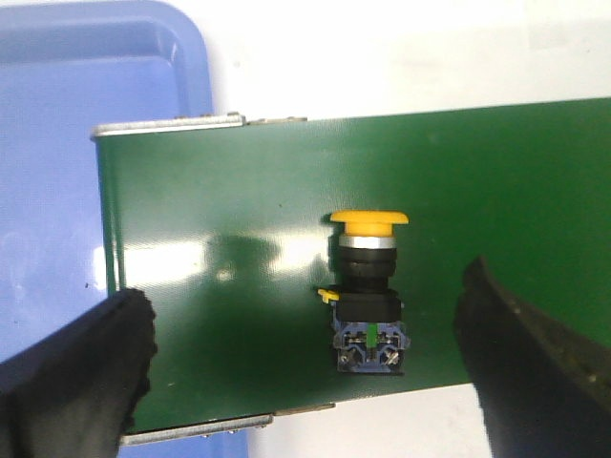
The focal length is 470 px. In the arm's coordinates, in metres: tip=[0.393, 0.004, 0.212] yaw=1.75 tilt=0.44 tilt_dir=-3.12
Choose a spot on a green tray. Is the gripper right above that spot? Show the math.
Green tray: pixel (217, 226)
Going straight down, the gripper lands at: (280, 292)
Error right in the image ≈ -0.033 m
Error up in the image ≈ 0.031 m
Image right, in the arm's axes = (cos(yaw), sin(yaw)) = (cos(1.75), sin(1.75)) = (-0.178, 0.984)
Image up, in the arm's axes = (-sin(yaw), cos(yaw)) = (-0.984, -0.178)
Move = error right × image right + error up × image up = -0.033 × (-0.178, 0.984) + 0.031 × (-0.984, -0.178) = (-0.025, -0.038) m
Target = tip + move = (0.393, 0.004) + (-0.025, -0.038) = (0.368, -0.034) m
Distance to move = √((-0.025)² + (-0.038)²) = 0.045 m
Lined up (within 0.02 m)? 0.045 ≥ 0.02, so no
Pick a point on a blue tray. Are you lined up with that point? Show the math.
Blue tray: pixel (83, 66)
Going straight down, the gripper lands at: (280, 292)
Error right in the image ≈ -0.122 m
Error up in the image ≈ 0.129 m
Image right, in the arm's axes = (cos(yaw), sin(yaw)) = (cos(1.75), sin(1.75)) = (-0.178, 0.984)
Image up, in the arm's axes = (-sin(yaw), cos(yaw)) = (-0.984, -0.178)
Move = error right × image right + error up × image up = -0.122 × (-0.178, 0.984) + 0.129 × (-0.984, -0.178) = (-0.105, -0.143) m
Target = tip + move = (0.393, 0.004) + (-0.105, -0.143) = (0.288, -0.139) m
Distance to move = √((-0.105)² + (-0.143)²) = 0.177 m
Lined up (within 0.02 m)? 0.177 ≥ 0.02, so no
